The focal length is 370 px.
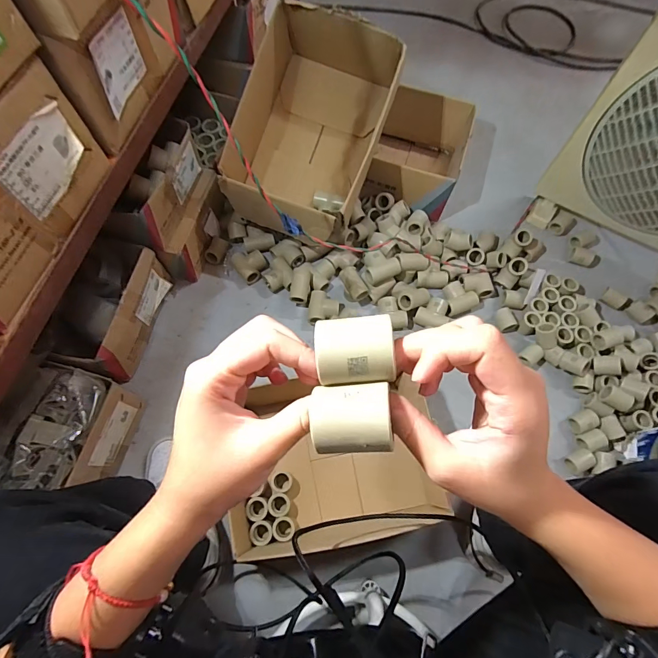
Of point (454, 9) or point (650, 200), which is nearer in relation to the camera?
point (650, 200)

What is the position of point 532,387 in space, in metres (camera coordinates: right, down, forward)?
(0.087, 0.025, 0.156)

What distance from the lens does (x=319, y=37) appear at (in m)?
0.638

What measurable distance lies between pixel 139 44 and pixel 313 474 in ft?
2.046

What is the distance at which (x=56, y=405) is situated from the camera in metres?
0.554

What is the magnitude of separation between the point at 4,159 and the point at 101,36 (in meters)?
0.166

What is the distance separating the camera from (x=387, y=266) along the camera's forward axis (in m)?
0.713

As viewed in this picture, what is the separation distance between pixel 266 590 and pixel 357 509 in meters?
0.178

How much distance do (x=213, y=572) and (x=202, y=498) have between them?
0.436 meters

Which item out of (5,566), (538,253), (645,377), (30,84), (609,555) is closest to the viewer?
(609,555)

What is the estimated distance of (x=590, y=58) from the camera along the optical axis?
0.976m

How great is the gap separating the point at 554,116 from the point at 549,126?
29mm

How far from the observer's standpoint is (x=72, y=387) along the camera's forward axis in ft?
1.798

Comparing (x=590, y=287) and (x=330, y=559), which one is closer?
(x=330, y=559)

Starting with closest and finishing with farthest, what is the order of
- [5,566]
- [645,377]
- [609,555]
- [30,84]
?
[609,555]
[5,566]
[30,84]
[645,377]

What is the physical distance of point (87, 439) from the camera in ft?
1.747

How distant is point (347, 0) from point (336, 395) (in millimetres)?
1219

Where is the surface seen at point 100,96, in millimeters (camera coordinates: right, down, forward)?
(-237, -241, 400)

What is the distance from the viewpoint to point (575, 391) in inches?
26.78

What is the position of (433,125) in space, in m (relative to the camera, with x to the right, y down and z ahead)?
(0.231, -0.448, 0.839)

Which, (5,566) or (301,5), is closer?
(5,566)

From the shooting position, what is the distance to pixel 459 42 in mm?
993

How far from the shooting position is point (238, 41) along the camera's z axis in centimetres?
75.0
